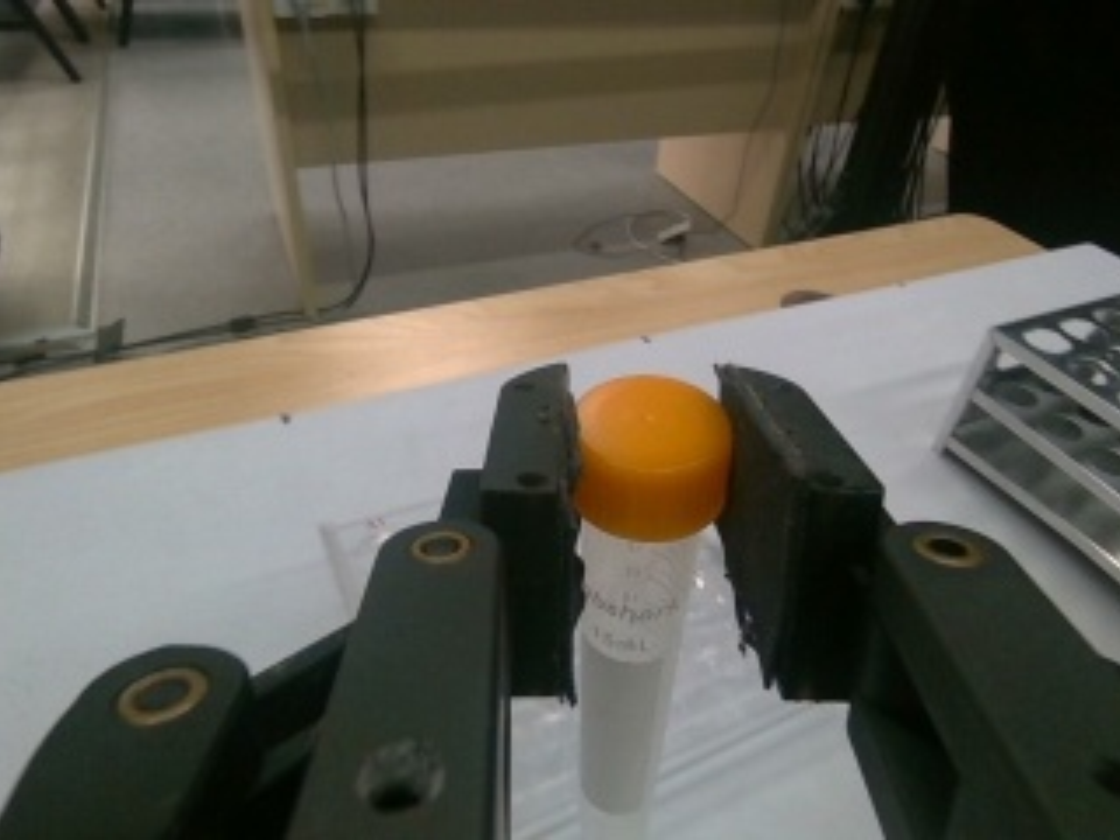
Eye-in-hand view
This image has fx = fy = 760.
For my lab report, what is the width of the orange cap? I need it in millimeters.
19 mm.
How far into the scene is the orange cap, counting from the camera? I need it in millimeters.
96 mm.
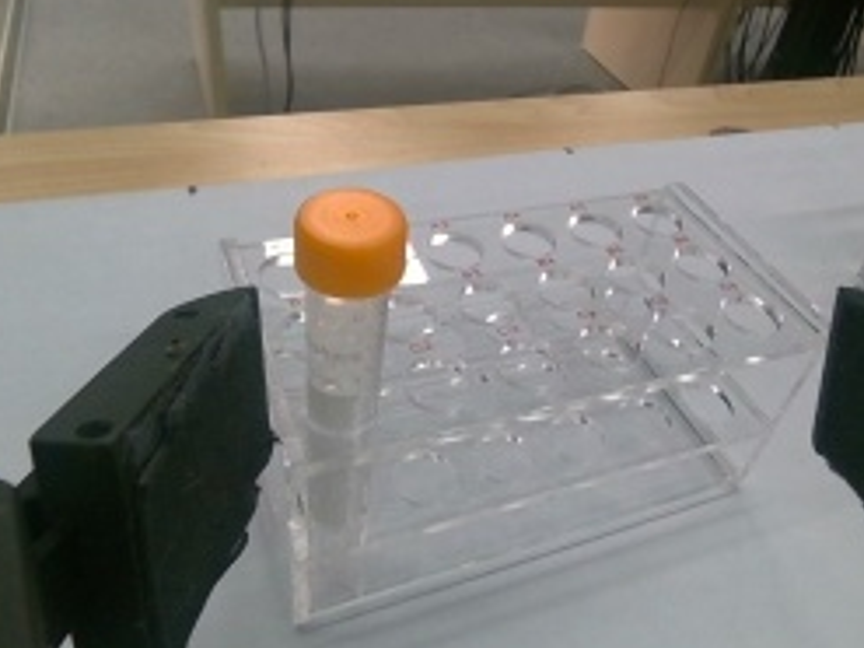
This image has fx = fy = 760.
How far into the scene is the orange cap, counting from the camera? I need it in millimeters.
138 mm.
